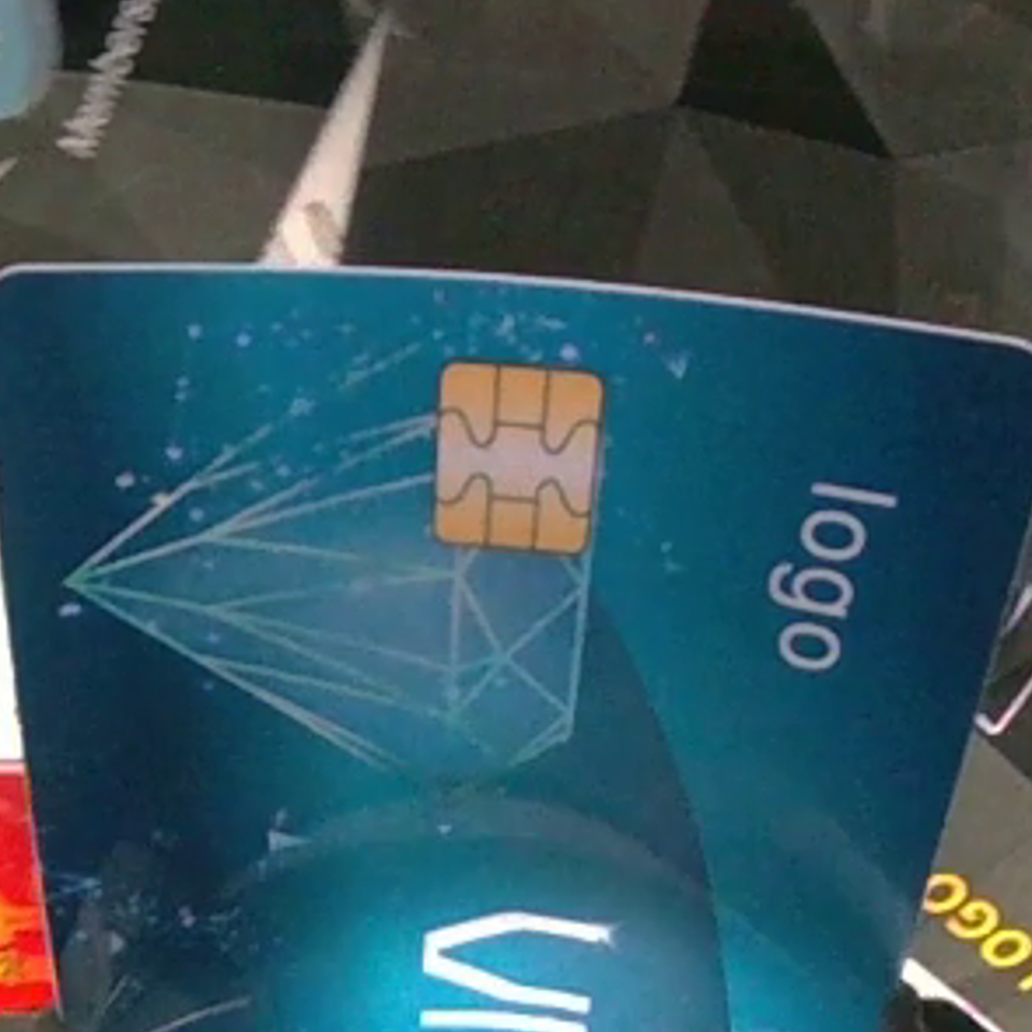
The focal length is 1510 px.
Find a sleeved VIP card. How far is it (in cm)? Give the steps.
Pixel: (509, 564)
Endpoints: (40, 818), (949, 793)
Size in pixels = √((949 − 40)² + (818 − 793)²) = 909 px
Real size ≈ 5.2 cm
Depth = focal length × real size ÷ size in pixels = 1510 × 5.2 ÷ 909 = 8.6 cm
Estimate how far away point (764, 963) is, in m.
0.092
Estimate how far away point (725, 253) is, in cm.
10.1
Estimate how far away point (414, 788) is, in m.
0.089
